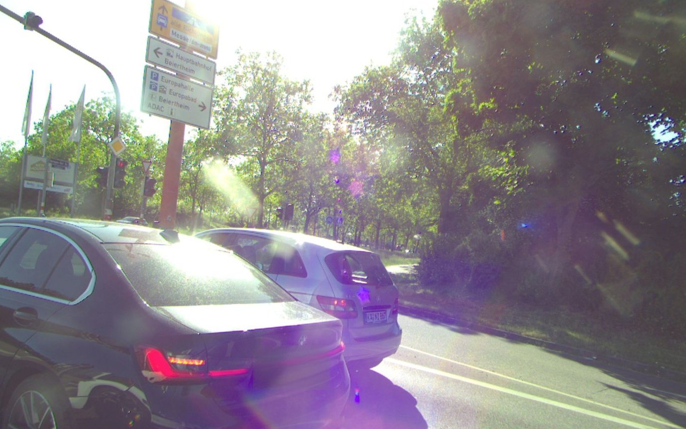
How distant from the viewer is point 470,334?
36.1 feet

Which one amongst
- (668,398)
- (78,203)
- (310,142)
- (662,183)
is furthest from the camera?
(78,203)

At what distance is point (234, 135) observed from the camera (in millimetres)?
38952

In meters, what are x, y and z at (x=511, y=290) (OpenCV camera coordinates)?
(5.21, 2.28, 15.03)

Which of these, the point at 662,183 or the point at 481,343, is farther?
the point at 662,183

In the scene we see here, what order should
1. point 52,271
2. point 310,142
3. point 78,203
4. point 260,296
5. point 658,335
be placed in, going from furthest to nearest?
1. point 78,203
2. point 310,142
3. point 658,335
4. point 260,296
5. point 52,271

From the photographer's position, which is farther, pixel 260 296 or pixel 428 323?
pixel 428 323

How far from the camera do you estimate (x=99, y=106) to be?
39518 mm

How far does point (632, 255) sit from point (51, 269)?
1524 cm

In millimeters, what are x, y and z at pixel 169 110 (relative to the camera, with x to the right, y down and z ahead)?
(-4590, -2618, 13081)

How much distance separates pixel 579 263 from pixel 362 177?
1652cm

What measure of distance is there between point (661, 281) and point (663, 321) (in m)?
1.47

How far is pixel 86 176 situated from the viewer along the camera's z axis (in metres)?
40.7

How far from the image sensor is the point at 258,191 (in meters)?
35.5

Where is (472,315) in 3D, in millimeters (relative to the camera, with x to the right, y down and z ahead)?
(3462, 2581, 12897)

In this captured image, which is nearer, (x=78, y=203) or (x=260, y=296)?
(x=260, y=296)

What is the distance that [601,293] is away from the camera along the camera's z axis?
12.7 meters

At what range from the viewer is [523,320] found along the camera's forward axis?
12.7 m

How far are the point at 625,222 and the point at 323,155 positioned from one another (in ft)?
65.9

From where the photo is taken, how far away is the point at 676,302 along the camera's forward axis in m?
11.6

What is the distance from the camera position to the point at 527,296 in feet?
45.7

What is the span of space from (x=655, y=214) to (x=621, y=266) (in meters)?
2.81

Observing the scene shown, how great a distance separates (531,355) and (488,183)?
25.6 ft
